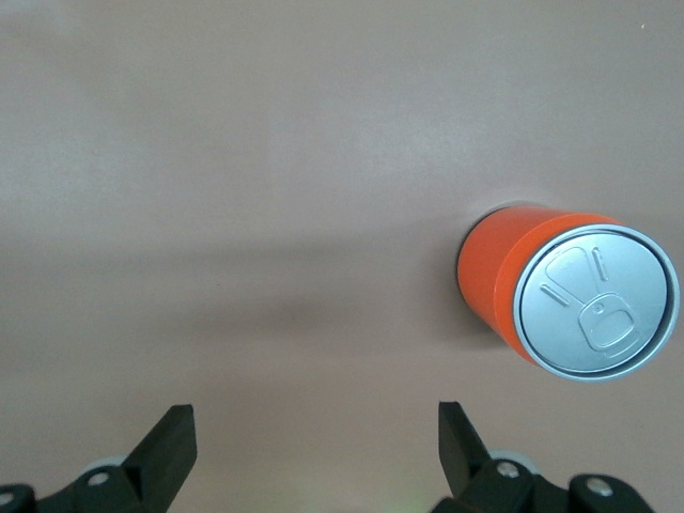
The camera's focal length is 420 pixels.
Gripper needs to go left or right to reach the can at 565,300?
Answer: right
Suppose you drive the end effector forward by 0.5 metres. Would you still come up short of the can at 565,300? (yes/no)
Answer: no
